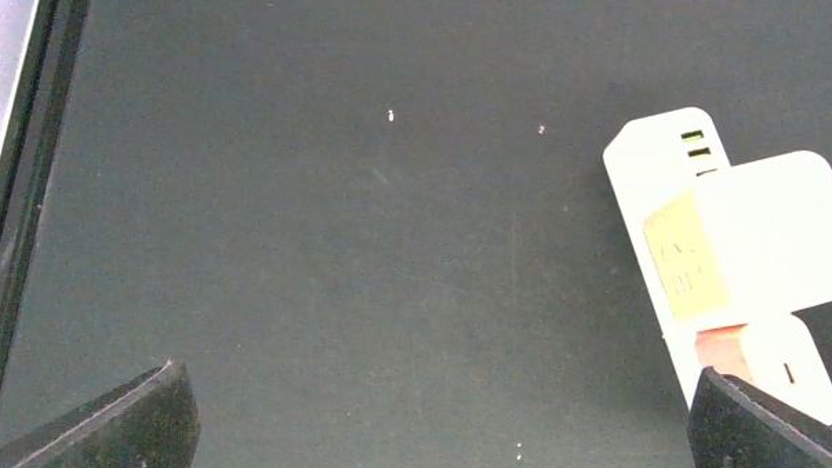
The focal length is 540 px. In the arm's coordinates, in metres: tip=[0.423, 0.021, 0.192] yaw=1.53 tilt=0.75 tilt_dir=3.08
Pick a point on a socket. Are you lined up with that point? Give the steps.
Socket: at (730, 265)
Where the gripper would land, going straight down: (436, 387)
Offset right in the image ~ 0.106 m
Offset up in the image ~ 0.042 m
Image right, in the arm's axes = (cos(yaw), sin(yaw)) = (cos(1.53), sin(1.53)) = (0.041, 0.999)
Image up, in the arm's axes = (-sin(yaw), cos(yaw)) = (-0.999, 0.041)
Move = offset right * image right + offset up * image up = 0.106 * (0.041, 0.999) + 0.042 * (-0.999, 0.041) = (-0.038, 0.108) m
New position = tip + move = (0.423, 0.021) + (-0.038, 0.108) = (0.385, 0.129) m
Length of the move = sqrt((-0.038)**2 + 0.108**2) = 0.114 m
Lined up (within 0.02 m)? 0.114 >= 0.02, so no
